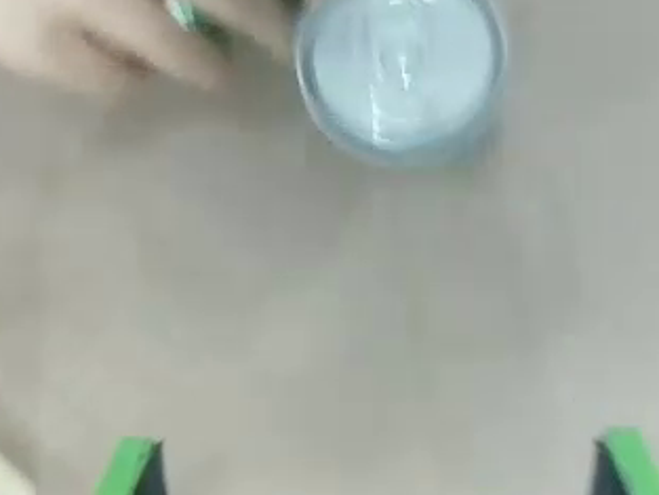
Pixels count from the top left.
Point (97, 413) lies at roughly 35.0 centimetres from the camera.
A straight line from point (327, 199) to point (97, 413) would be 15.1 centimetres long.
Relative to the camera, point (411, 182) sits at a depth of 31.3 centimetres.
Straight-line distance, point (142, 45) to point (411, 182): 12.3 centimetres.
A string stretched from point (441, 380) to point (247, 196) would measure 11.4 centimetres.
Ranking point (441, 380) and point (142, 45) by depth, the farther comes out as point (441, 380).
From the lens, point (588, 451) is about 30.8 centimetres away.
